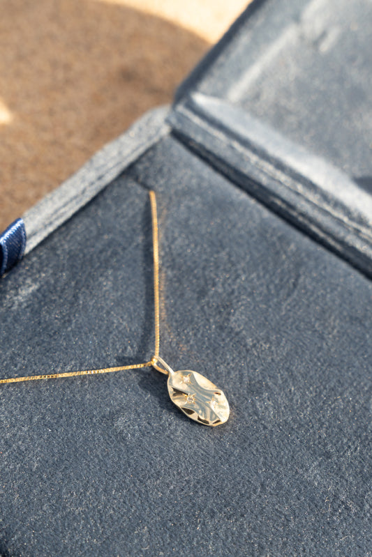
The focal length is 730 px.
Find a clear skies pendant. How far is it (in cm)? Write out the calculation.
Pixel: (195, 395)
Opposite edges: (153, 359), (226, 421)
Size in pixels = √((226 − 153)² + (421 − 359)²) = 96 px
Real size ≈ 1.7 cm
Distance from the camera = focal length × real size ÷ size in pixels = 730 × 1.7 ÷ 96 = 12.9 cm
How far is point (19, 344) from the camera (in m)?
0.14
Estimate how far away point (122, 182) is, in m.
0.15
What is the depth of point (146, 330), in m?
0.14
